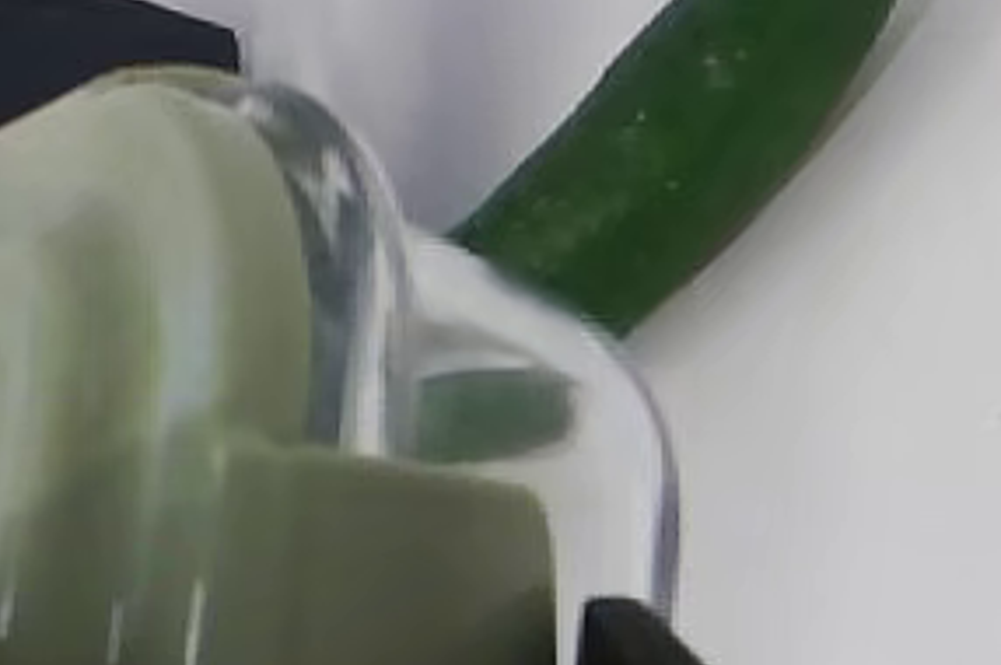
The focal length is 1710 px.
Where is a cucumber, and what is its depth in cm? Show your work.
Position in the image: (715, 106)
Edge pixels: (645, 33), (793, 172)
Span in the image = √((793 − 645)² + (172 − 33)²) = 203 px
True span ≈ 4.1 cm
Distance from the camera = focal length × true span / span in the image = 1710 × 4.1 / 203 = 34.5 cm
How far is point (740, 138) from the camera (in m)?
0.343
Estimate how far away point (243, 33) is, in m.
0.544
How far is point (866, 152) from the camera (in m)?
0.359
